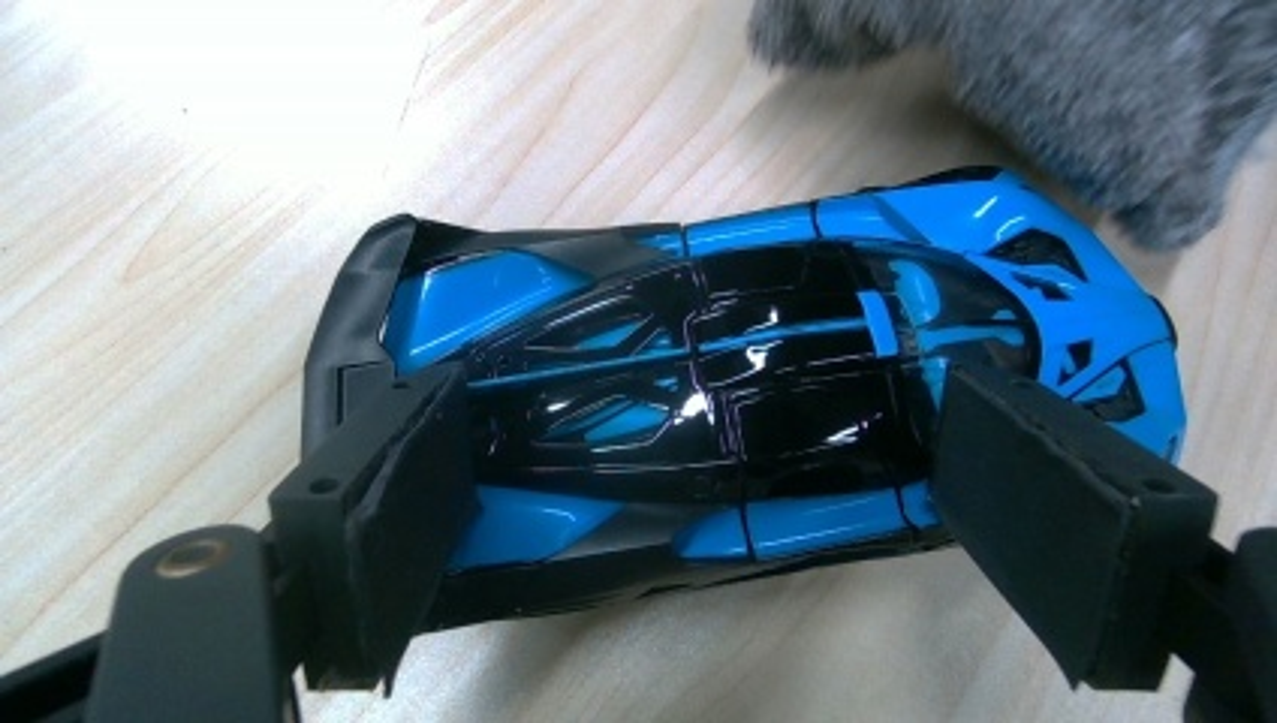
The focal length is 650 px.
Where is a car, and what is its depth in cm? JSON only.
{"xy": [706, 359], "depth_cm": 10.0}
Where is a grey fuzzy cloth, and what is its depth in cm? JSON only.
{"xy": [1124, 85], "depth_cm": 12.1}
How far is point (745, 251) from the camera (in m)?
0.112
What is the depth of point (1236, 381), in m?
0.132
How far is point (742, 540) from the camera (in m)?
0.100
